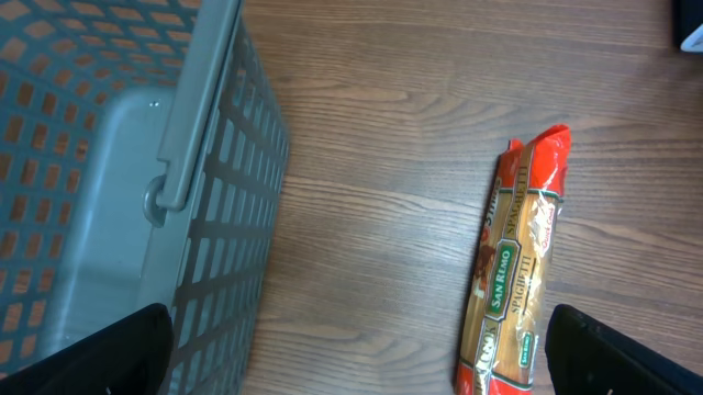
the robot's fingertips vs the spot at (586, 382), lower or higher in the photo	higher
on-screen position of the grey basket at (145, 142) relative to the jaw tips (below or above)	above
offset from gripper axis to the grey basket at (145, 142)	10.2 inches to the left; 2.3 inches down
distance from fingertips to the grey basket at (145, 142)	17.5 inches
